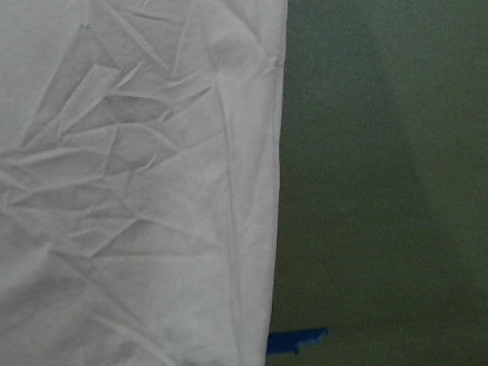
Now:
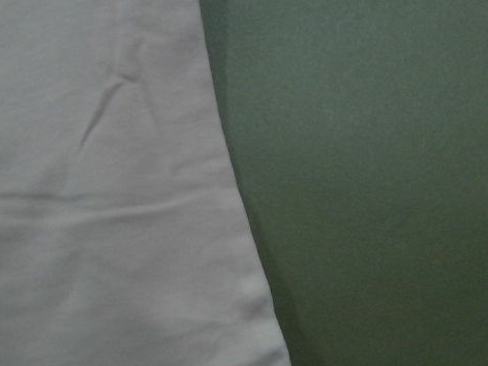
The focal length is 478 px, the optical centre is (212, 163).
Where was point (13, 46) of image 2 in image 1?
out of view
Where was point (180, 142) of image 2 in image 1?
out of view
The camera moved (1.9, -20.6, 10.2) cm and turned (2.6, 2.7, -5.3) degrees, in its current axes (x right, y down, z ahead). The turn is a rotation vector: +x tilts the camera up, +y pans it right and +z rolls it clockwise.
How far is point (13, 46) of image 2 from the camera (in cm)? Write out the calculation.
In image 1: out of view, so can't triangulate
Depth ≈ 17.4 cm
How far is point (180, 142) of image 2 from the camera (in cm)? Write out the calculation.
In image 1: out of view, so can't triangulate
Depth ≈ 16.6 cm
